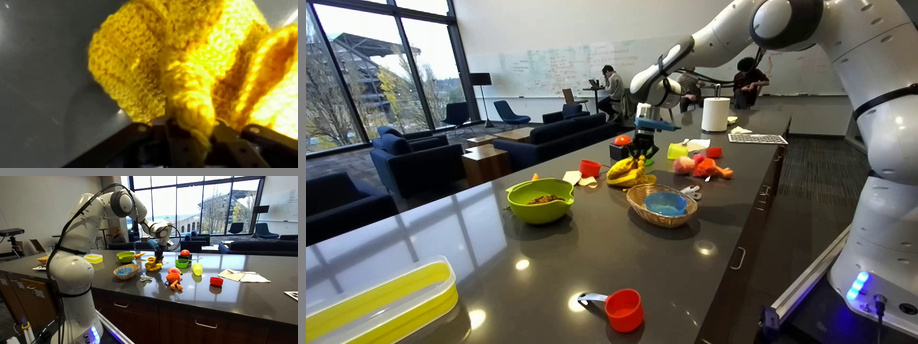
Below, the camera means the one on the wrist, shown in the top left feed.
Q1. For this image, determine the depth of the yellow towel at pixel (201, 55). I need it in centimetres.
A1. 15.2 cm

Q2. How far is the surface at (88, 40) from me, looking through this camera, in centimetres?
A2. 20.5 cm

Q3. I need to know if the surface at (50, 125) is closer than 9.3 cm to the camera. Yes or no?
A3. no

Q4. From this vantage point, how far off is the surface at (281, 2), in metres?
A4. 0.251 m

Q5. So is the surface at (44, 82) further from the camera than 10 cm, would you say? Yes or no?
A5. yes

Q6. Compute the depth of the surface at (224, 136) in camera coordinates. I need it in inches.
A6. 4.5 in

